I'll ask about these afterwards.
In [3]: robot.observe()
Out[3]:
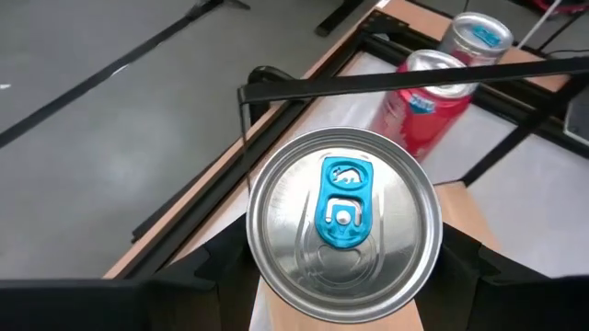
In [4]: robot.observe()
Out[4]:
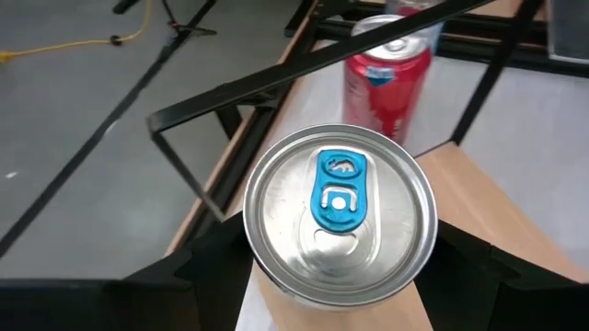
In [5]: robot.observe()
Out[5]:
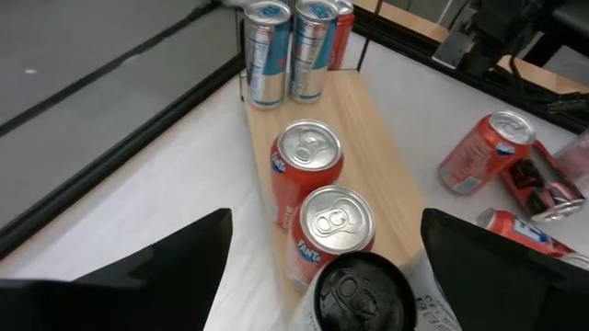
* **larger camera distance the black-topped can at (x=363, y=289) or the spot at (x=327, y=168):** spot at (x=327, y=168)
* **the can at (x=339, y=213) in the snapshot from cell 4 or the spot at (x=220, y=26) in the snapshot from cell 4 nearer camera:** can at (x=339, y=213) in the snapshot from cell 4
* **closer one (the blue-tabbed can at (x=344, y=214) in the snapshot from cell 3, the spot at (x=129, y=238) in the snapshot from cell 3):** blue-tabbed can at (x=344, y=214) in the snapshot from cell 3
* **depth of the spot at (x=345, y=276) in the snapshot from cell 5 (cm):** 16
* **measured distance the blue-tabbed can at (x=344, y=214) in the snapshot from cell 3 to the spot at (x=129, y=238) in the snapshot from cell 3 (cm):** 125
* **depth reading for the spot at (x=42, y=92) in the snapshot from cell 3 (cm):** 144
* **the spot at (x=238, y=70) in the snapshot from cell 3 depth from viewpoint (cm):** 163
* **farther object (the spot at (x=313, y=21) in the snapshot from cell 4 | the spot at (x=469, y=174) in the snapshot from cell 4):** spot at (x=313, y=21) in the snapshot from cell 4
